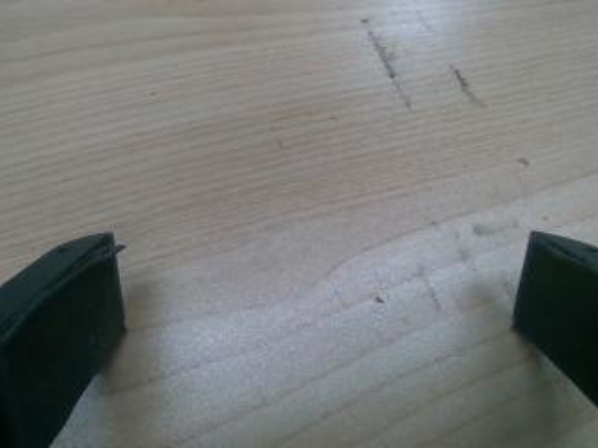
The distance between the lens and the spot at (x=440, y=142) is 122 mm.
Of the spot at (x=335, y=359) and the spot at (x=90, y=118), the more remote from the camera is the spot at (x=90, y=118).
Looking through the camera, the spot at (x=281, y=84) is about 130 mm away.
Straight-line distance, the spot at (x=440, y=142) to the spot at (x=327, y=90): 38 mm.
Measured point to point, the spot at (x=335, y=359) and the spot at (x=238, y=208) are 46 mm apart.
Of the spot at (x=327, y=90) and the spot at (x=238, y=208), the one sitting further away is the spot at (x=327, y=90).
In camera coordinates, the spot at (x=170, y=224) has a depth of 106 mm.
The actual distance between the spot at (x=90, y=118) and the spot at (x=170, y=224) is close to 47 mm.
